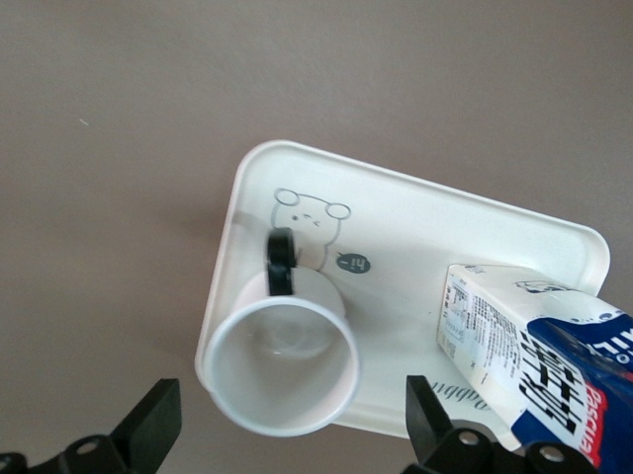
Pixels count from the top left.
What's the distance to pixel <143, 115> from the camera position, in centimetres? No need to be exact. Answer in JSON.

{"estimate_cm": 28}

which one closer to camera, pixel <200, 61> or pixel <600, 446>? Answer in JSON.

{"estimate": "pixel <600, 446>"}

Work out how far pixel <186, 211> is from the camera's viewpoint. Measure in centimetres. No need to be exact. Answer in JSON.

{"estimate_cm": 29}

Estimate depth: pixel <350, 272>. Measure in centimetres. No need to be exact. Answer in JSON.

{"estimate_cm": 31}

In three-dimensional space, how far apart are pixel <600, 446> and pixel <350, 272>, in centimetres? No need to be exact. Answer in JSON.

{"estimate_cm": 18}

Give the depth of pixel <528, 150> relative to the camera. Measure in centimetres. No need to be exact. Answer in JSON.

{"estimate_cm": 30}

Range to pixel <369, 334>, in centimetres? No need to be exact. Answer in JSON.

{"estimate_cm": 32}

